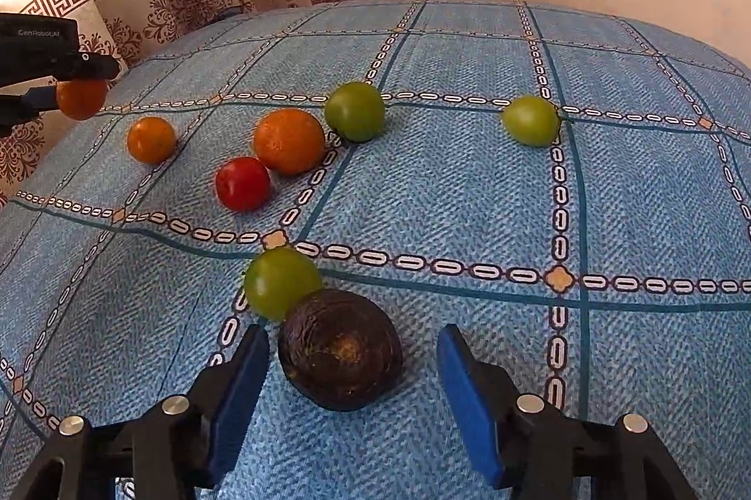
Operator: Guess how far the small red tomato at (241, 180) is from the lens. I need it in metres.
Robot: 0.183 metres
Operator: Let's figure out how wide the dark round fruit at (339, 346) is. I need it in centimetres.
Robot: 3.8 centimetres
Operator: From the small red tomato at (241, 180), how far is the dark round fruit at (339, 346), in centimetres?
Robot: 10.7 centimetres
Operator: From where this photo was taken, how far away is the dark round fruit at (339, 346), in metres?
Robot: 0.114 metres
